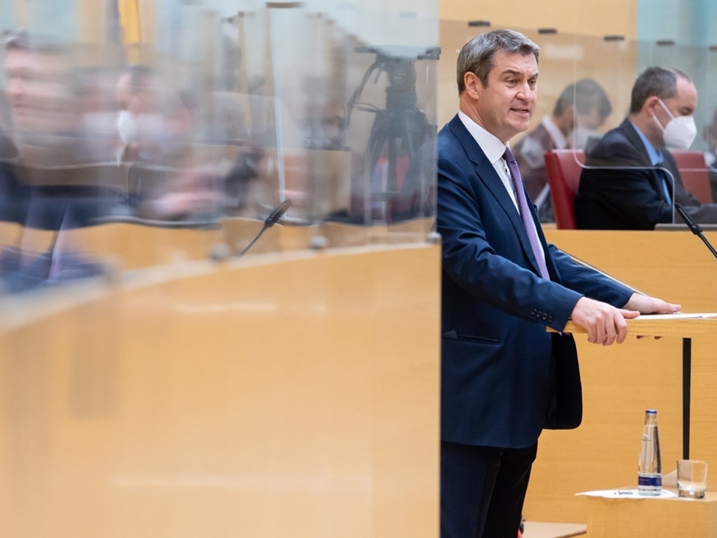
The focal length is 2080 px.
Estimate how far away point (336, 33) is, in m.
3.742
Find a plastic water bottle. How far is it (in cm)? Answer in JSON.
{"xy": [650, 456], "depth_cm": 481.2}
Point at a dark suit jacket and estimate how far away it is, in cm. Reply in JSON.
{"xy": [503, 307], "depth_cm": 443.4}
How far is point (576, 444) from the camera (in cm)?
626.4
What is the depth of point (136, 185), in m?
2.979
